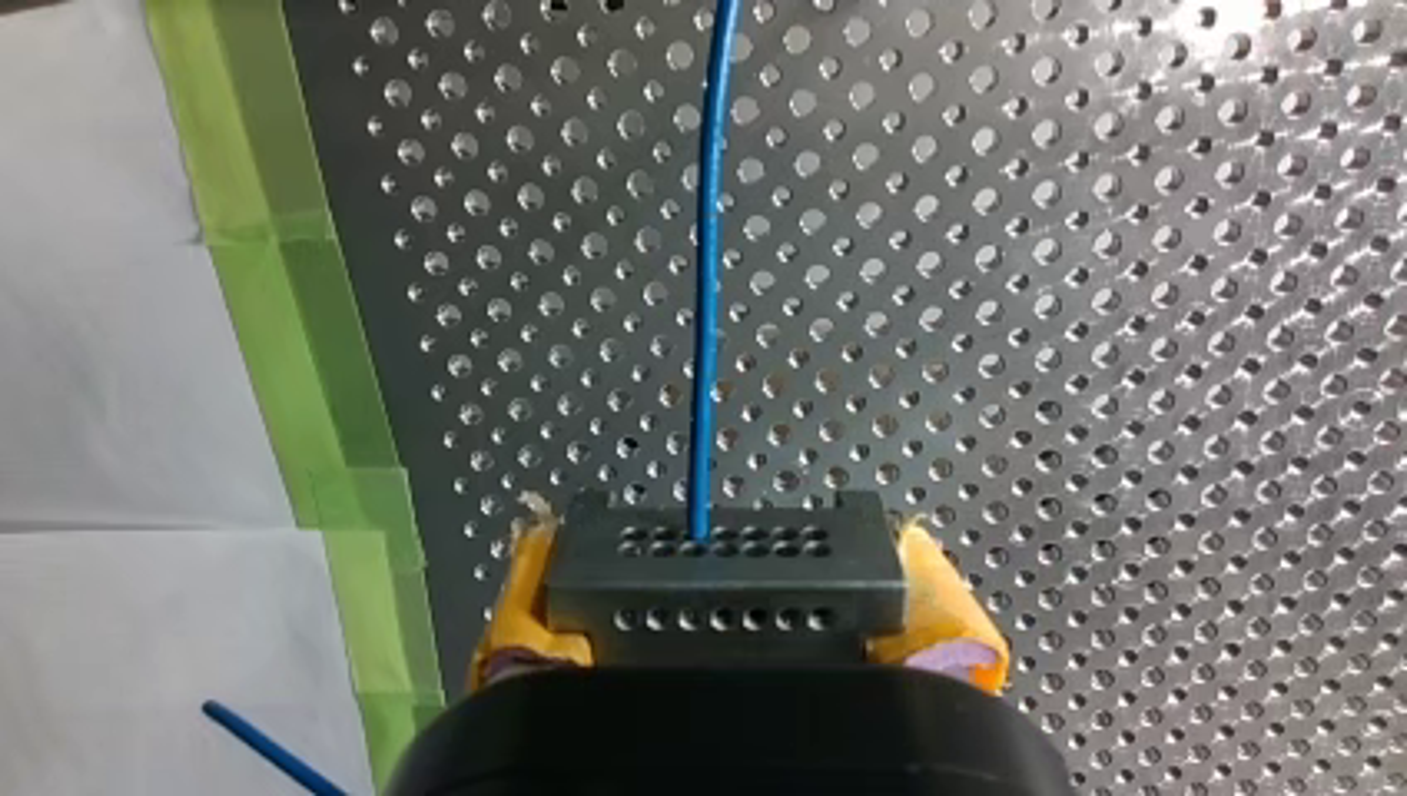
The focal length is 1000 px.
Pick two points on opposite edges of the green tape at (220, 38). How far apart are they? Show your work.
True size ~ 4.9 cm
Edge pixels: (257, 395), (370, 365)
Size in the image = sqrt((370 - 257)**2 + (395 - 365)**2) = 117 px
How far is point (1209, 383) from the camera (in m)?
0.365
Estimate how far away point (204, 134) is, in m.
0.362
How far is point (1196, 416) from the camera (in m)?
0.372
